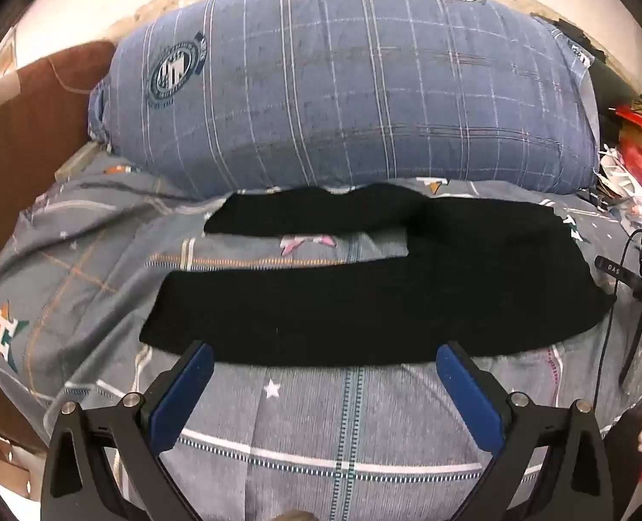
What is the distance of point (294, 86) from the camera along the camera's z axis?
39.0 centimetres

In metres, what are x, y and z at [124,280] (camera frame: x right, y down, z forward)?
(-0.287, 0.028, 0.308)

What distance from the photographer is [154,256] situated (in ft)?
1.083

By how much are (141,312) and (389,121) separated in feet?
1.600

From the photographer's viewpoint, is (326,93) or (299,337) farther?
(326,93)

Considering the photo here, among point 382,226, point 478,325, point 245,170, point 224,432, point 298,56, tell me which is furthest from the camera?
point 245,170

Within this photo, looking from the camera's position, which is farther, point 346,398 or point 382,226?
point 382,226

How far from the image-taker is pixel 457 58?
34.3 cm

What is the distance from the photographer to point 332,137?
0.433 metres

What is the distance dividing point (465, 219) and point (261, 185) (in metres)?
0.363

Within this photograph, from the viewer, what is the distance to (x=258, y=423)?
0.621 ft

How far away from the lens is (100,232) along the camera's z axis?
0.324 meters

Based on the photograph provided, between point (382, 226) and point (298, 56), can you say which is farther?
point (298, 56)

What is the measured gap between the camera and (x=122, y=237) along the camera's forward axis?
0.352 metres

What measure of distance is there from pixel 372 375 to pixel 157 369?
0.219m

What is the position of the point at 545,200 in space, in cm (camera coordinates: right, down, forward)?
(43.4, -11.8, 36.4)

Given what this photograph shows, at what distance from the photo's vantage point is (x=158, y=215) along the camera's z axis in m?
0.424

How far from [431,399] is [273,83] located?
1.664 ft

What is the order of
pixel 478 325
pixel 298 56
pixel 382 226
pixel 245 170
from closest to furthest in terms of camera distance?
pixel 478 325 → pixel 382 226 → pixel 298 56 → pixel 245 170

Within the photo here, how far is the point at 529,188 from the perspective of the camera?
1.483 ft

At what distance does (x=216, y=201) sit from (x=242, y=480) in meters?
0.441

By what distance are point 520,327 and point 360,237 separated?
0.218 metres

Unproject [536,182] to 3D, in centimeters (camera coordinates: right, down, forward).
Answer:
(49.9, -18.4, 44.2)
